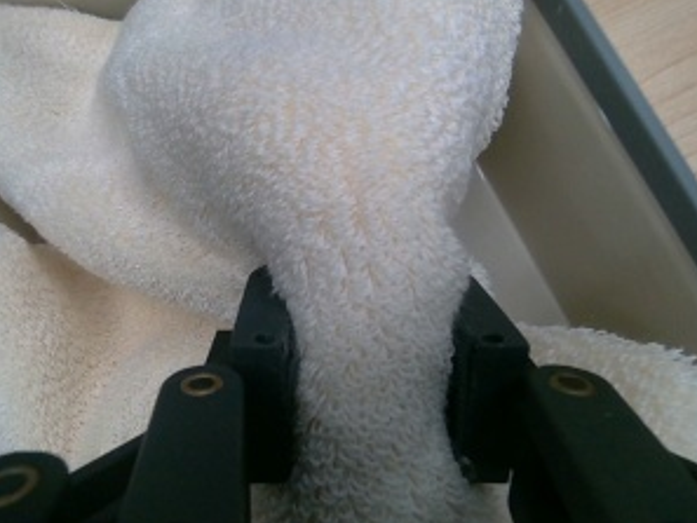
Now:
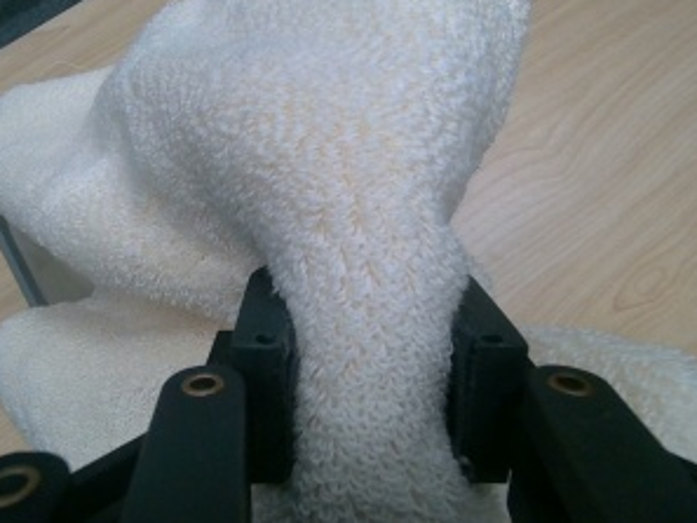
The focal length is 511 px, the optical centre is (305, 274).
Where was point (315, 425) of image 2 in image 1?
moved
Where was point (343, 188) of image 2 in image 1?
moved
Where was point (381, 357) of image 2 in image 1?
moved
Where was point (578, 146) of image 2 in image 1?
out of view
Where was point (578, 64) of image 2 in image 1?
out of view
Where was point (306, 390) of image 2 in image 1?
moved
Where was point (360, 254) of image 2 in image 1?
moved
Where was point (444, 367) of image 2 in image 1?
moved
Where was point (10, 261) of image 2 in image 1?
out of view
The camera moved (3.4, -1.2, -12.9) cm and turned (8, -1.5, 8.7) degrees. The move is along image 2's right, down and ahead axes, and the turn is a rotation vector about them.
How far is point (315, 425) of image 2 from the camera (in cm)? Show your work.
Match in image 1: it moved, so can't triangulate
Depth ≈ 7.8 cm
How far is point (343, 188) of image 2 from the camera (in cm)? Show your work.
Match in image 1: it moved, so can't triangulate
Depth ≈ 8.6 cm
